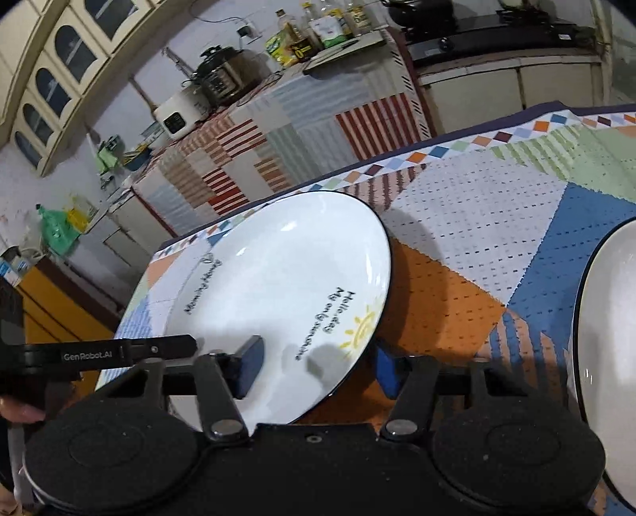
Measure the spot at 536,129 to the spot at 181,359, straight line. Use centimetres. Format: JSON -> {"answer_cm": 37.7}
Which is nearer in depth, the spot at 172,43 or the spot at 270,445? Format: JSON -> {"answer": "spot at 270,445"}
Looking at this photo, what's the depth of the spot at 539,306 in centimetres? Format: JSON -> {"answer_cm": 12.9}
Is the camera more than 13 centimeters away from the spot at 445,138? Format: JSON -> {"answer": true}
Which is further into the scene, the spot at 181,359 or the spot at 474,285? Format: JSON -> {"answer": "spot at 181,359"}
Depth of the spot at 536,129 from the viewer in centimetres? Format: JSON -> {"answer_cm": 19.6}
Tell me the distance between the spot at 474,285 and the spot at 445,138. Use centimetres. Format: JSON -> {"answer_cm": 18.2}
